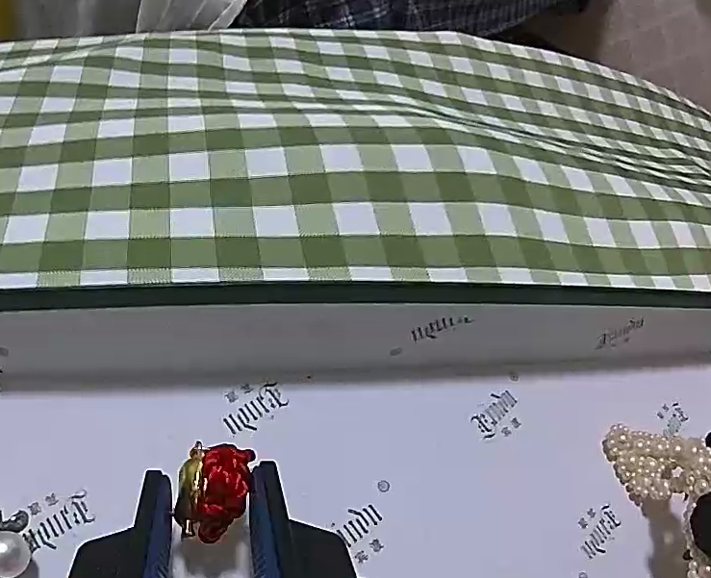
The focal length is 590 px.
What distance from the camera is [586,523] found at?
6.14 inches

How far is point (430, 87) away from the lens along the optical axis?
33.6 cm

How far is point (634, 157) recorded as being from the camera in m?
0.352

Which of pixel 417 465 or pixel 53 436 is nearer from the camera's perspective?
pixel 53 436

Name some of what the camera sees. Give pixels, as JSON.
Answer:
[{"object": "pearl strand", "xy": [657, 467]}]

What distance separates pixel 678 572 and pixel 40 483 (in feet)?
0.624

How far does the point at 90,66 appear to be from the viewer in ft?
0.852

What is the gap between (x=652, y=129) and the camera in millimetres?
405

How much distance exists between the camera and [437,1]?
651 mm

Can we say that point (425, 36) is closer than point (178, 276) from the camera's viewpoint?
No

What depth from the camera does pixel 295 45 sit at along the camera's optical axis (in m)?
0.327

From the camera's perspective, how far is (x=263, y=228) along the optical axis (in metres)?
0.201

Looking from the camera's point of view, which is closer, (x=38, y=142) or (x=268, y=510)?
(x=268, y=510)

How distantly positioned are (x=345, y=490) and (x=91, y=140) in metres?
0.166

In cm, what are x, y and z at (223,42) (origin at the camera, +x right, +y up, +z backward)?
(-6.8, 14.2, -31.1)

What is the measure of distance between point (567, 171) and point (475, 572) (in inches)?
7.38

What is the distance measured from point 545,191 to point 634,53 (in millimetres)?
1545

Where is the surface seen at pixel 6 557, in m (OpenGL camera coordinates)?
(-0.073, -0.058, -0.101)
